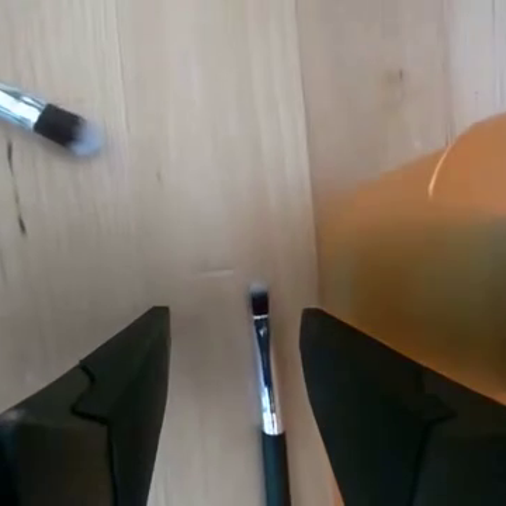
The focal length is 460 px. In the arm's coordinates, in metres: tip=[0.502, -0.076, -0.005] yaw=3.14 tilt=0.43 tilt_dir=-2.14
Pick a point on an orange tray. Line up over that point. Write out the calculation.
Orange tray: at (453, 267)
Spot straight below the gripper: (239, 325)
Gap right in the image ≈ 0.023 m
Gap up in the image ≈ 0.016 m
Image right, in the arm's axes = (cos(yaw), sin(yaw)) = (cos(3.14), sin(3.14)) = (-1.000, 0.002)
Image up, in the arm's axes = (-sin(yaw), cos(yaw)) = (-0.002, -1.000)
Move = gap right × image right + gap up × image up = 0.023 × (-1.000, 0.002) + 0.016 × (-0.002, -1.000) = (-0.023, -0.016) m
New position = tip + move = (0.502, -0.076) + (-0.023, -0.016) = (0.479, -0.092) m
Length of the move = √((-0.023)² + (-0.016)²) = 0.028 m
Lined up to begin with (within 0.02 m)? 0.028 ≥ 0.02, so no
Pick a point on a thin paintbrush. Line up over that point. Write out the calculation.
Thin paintbrush: at (266, 401)
Spot straight below the gripper: (239, 325)
Gap right in the image ≈ 0.007 m
Gap up in the image ≈ -0.019 m
Image right, in the arm's axes = (cos(yaw), sin(yaw)) = (cos(3.14), sin(3.14)) = (-1.000, 0.002)
Image up, in the arm's axes = (-sin(yaw), cos(yaw)) = (-0.002, -1.000)
Move = gap right × image right + gap up × image up = 0.007 × (-1.000, 0.002) + (-0.019) × (-0.002, -1.000) = (-0.007, 0.019) m
New position = tip + move = (0.502, -0.076) + (-0.007, 0.019) = (0.495, -0.057) m
Length of the move = √((-0.007)² + 0.019²) = 0.02025 m
Lined up to begin with (within 0.02 m)? 0.02025 ≥ 0.02, so no
